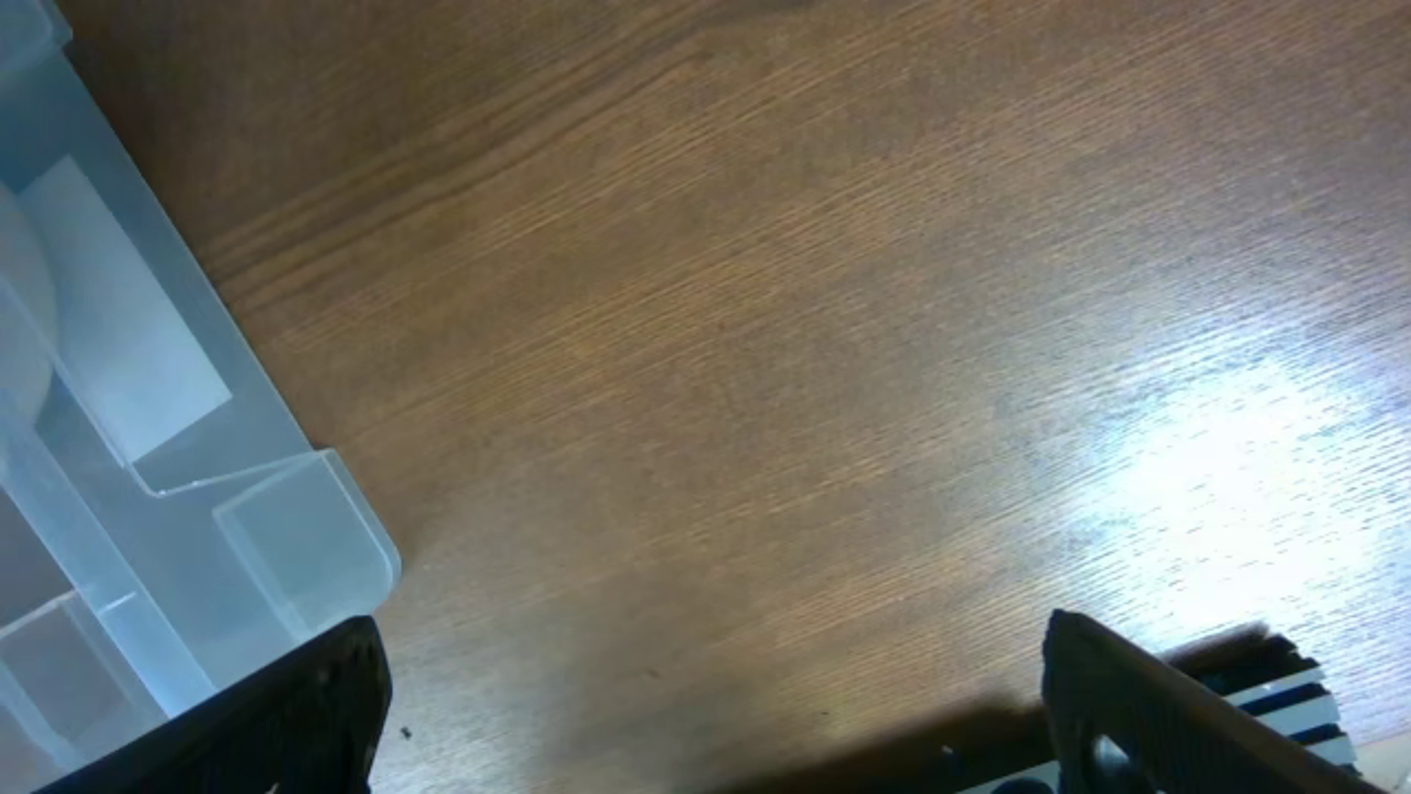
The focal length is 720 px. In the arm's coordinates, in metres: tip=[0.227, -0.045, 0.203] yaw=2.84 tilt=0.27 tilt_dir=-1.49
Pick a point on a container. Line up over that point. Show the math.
Container: at (199, 548)
Going straight down, the gripper lands at: (753, 388)
Offset right in the image ≈ -0.269 m
Offset up in the image ≈ -0.086 m
Image right, in the arm's axes = (cos(yaw), sin(yaw)) = (cos(2.84), sin(2.84)) = (-0.955, 0.297)
Image up, in the arm's axes = (-sin(yaw), cos(yaw)) = (-0.297, -0.955)
Move = offset right × image right + offset up × image up = -0.269 × (-0.955, 0.297) + (-0.086) × (-0.297, -0.955) = (0.282, 0.002) m
Goal = tip + move = (0.227, -0.045) + (0.282, 0.002) = (0.509, -0.043) m
Length of the move = √(0.282² + 0.002²) = 0.282 m
Lined up before the move (within 0.02 m)? 0.282 ≥ 0.02, so no
